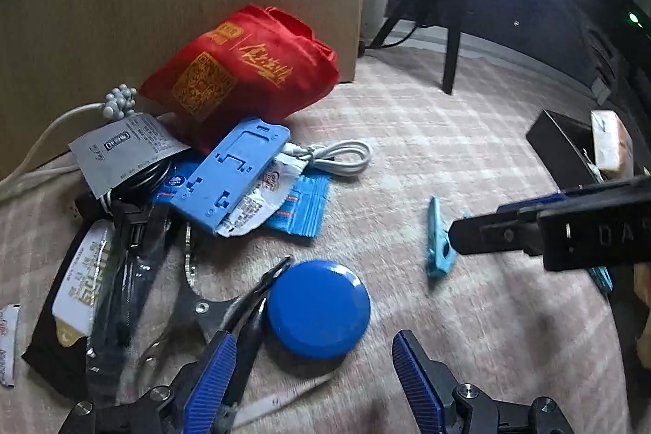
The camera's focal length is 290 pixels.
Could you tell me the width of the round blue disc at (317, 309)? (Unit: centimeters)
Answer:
4.8 cm, roughly.
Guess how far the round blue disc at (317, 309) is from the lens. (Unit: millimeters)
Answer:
It's about 128 mm away.
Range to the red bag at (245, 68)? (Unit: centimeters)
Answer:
It's about 14.0 cm away.
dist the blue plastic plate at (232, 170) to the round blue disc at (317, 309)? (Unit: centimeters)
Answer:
It's about 8.6 cm.
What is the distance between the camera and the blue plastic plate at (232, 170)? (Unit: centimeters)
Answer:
It's about 14.5 cm away.
